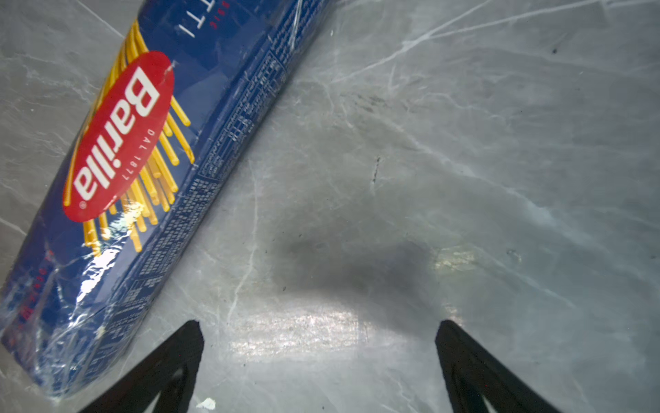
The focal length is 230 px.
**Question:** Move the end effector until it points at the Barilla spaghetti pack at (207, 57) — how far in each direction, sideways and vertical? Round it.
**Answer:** left: 5 centimeters, then up: 9 centimeters

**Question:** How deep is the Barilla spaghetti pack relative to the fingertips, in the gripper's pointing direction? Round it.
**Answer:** 6 centimeters

